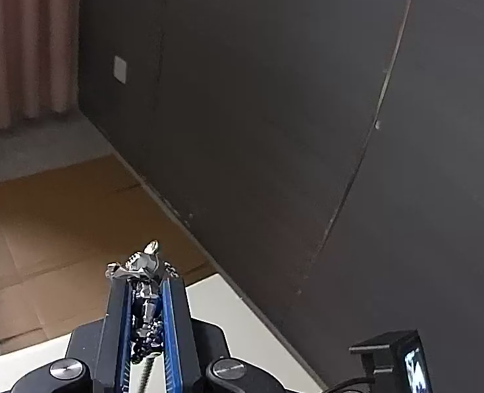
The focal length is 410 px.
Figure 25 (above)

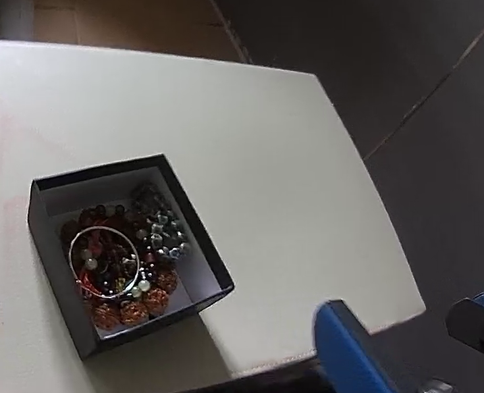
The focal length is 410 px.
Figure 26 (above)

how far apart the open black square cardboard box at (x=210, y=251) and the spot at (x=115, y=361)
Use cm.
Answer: 10.3 centimetres
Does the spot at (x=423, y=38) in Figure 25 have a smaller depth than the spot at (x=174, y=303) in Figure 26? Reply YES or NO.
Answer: NO
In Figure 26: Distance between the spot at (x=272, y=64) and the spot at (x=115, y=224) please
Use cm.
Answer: 106.7 centimetres
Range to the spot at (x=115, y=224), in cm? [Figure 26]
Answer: 27.9 centimetres
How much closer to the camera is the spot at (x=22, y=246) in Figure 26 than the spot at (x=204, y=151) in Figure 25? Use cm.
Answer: 92.4 centimetres
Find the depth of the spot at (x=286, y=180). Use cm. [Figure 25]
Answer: 97.7 centimetres
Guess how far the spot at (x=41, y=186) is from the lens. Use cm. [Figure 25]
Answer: 136.8 centimetres
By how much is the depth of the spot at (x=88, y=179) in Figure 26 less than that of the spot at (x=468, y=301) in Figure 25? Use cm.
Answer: 40.7 centimetres
